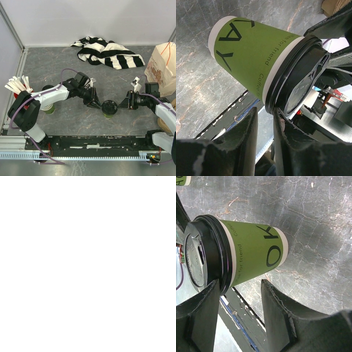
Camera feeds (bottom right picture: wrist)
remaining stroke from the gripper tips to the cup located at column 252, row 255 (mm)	30
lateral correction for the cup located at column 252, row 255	right
